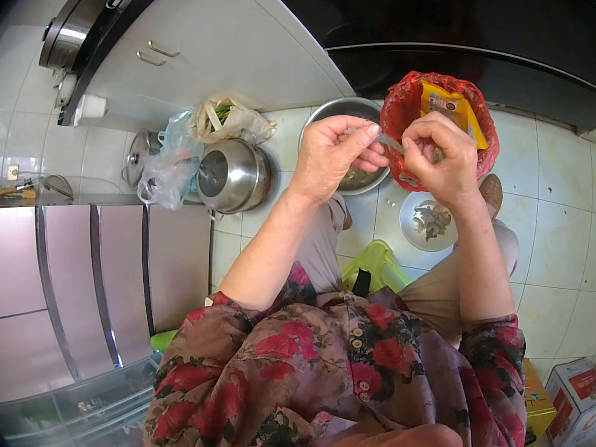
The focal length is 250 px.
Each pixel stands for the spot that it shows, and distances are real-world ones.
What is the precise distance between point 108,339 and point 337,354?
3.184 ft

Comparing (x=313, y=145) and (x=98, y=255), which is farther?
(x=98, y=255)

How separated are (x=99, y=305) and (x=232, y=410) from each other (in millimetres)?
875

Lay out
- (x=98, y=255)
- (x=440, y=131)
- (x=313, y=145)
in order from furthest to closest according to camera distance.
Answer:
(x=98, y=255)
(x=313, y=145)
(x=440, y=131)

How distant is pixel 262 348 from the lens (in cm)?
23.8

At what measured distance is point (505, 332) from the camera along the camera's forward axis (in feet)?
0.688

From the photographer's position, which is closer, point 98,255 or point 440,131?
point 440,131

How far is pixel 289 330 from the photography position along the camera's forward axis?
27.4 cm

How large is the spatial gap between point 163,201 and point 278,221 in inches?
27.79

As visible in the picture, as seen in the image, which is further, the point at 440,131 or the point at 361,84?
the point at 361,84

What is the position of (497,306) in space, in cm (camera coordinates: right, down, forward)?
(26.7, 11.2, 23.4)

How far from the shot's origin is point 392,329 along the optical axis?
0.270 meters

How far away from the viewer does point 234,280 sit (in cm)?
32.4

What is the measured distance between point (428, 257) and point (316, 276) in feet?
1.659

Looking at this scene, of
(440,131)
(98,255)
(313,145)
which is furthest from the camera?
(98,255)

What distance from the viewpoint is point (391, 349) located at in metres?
0.255

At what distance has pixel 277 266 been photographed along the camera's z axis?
32.4 cm

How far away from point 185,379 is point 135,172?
119.1 cm

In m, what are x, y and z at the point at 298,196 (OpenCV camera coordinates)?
(0.000, -0.031, 0.274)

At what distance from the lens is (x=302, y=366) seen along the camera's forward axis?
8.99 inches

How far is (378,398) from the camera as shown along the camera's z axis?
198mm

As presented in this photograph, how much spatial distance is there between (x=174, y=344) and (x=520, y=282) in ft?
3.127

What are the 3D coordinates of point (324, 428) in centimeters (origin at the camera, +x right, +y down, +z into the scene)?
(1.9, 18.1, 15.9)
